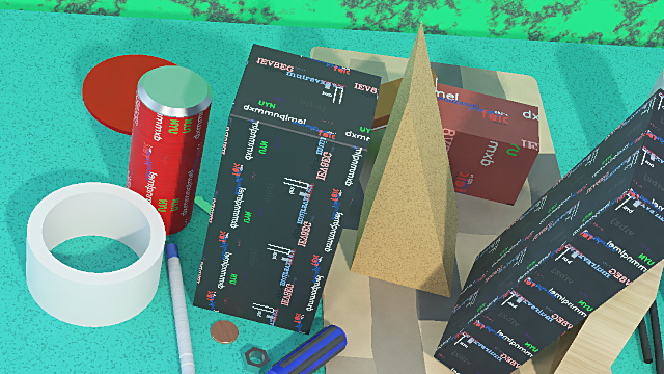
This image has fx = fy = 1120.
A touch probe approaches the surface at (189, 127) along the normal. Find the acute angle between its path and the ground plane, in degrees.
About 0 deg
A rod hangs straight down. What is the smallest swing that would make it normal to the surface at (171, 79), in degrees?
About 0 deg
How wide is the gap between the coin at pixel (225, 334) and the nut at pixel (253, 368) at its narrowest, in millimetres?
About 15 millimeters
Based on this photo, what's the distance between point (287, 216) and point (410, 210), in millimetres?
About 118 millimeters
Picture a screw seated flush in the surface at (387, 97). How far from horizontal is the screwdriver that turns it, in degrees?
About 51 deg
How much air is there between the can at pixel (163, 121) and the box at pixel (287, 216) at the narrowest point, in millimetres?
About 22 millimeters
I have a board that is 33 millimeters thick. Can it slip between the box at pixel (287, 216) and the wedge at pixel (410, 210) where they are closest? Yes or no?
No
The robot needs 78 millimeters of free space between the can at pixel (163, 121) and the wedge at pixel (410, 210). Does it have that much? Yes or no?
Yes
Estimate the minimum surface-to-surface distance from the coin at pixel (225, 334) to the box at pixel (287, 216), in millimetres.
About 5 millimeters
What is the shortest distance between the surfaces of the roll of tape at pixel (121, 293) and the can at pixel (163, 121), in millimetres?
About 4 millimeters
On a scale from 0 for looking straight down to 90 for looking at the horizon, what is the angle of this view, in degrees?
About 46 deg
